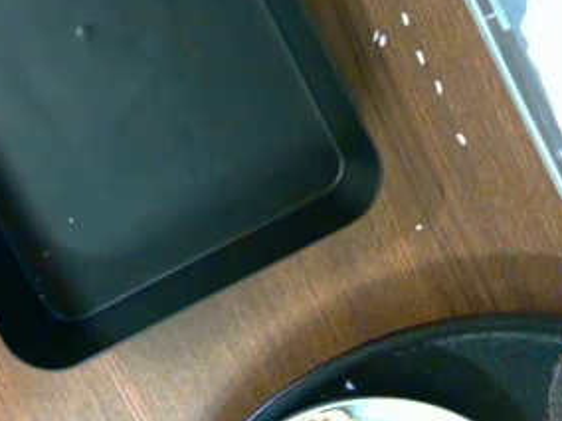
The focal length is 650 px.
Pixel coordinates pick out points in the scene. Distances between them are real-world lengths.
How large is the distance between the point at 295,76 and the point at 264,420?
174 millimetres

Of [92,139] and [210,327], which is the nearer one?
[92,139]

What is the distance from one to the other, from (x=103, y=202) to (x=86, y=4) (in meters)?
0.097

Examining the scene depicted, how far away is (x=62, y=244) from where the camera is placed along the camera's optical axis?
318mm

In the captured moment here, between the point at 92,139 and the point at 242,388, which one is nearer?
the point at 92,139

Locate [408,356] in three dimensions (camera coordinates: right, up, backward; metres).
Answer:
(0.065, -0.075, -0.341)

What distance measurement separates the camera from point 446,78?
32.3cm

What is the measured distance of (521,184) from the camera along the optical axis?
13.21 inches

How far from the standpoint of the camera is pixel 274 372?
1.114 feet

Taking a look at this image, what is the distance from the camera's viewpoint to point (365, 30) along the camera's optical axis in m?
0.316

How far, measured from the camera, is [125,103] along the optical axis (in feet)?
1.015

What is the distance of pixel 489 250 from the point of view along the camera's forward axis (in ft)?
1.114

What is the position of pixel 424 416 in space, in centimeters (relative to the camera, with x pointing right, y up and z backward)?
(7.1, -10.3, -33.4)

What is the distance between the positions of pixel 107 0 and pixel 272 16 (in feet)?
0.263

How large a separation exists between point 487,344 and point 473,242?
0.054m

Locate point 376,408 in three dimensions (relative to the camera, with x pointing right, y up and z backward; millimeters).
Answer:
(47, -98, -332)

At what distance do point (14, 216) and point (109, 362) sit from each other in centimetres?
8.9

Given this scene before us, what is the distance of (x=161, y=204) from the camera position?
0.319 m

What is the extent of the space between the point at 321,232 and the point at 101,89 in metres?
0.127

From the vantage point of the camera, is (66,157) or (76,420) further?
(76,420)

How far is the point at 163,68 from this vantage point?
1.011 ft
